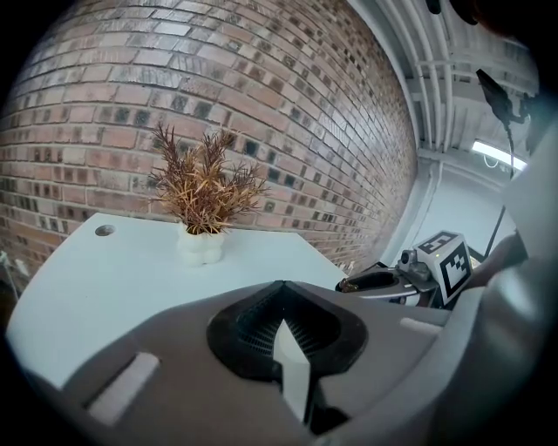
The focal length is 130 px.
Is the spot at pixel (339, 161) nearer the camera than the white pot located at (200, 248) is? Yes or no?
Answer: no
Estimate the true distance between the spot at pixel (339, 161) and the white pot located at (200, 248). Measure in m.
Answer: 0.695 metres
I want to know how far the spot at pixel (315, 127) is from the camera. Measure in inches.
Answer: 18.2 inches
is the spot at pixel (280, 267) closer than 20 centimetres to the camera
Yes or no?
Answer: no
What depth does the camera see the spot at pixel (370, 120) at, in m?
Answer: 0.607 metres
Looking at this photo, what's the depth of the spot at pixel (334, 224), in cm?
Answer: 81.8 centimetres
